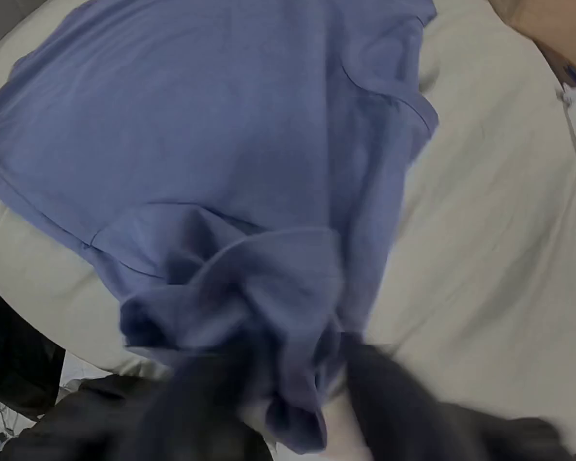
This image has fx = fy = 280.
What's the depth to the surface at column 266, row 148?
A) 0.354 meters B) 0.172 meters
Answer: B
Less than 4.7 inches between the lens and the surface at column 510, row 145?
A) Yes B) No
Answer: B
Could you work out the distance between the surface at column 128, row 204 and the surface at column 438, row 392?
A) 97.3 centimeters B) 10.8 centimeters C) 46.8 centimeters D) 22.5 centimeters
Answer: D
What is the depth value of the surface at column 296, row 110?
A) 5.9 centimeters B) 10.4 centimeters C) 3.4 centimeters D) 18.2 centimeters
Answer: D
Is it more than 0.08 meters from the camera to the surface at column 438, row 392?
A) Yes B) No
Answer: A
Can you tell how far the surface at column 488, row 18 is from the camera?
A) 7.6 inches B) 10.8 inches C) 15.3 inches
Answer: B
